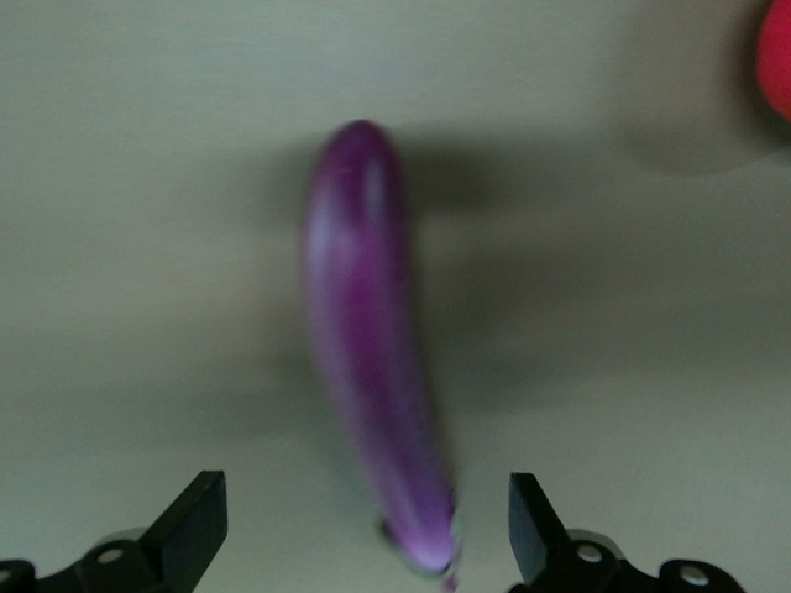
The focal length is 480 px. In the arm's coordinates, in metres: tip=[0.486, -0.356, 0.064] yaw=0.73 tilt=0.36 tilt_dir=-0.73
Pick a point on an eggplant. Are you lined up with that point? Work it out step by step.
Eggplant: at (372, 384)
Going straight down, the gripper lands at: (370, 404)
Offset right in the picture ~ 0.002 m
Offset up in the picture ~ 0.011 m
Picture right, in the arm's axes = (cos(yaw), sin(yaw)) = (cos(0.73), sin(0.73)) = (0.745, 0.667)
Picture up, in the arm's axes = (-sin(yaw), cos(yaw)) = (-0.667, 0.745)
Move = offset right * picture right + offset up * picture up = 0.002 * (0.745, 0.667) + 0.011 * (-0.667, 0.745) = (-0.006, 0.010) m
Target = tip + move = (0.486, -0.356) + (-0.006, 0.010) = (0.480, -0.346) m
Length of the move = sqrt((-0.006)**2 + 0.010**2) = 0.012 m
Lined up (within 0.02 m)? 0.012 < 0.02, so yes
